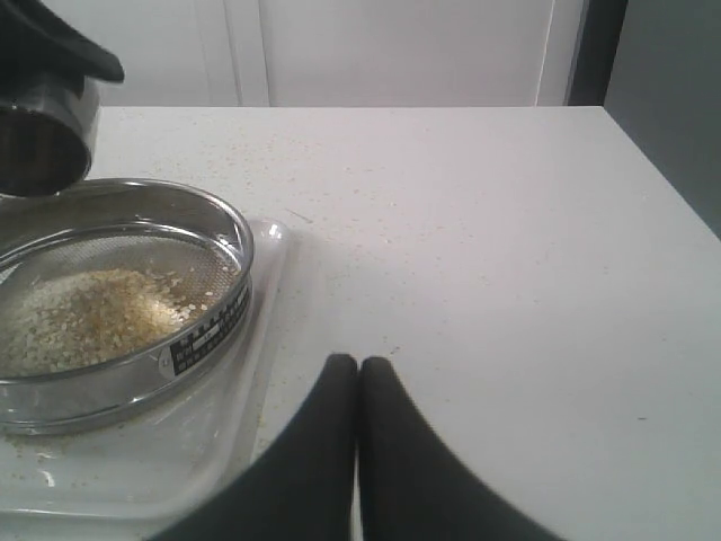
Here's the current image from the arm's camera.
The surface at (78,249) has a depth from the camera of 0.458 meters.
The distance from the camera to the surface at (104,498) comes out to 0.289 meters.
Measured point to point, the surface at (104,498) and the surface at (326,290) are 0.196 meters apart.
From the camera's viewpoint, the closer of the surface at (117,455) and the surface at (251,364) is the surface at (117,455).
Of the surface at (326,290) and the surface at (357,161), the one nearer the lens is the surface at (326,290).
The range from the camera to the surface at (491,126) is 0.666 meters.
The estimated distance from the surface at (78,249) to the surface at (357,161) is 0.286 meters.
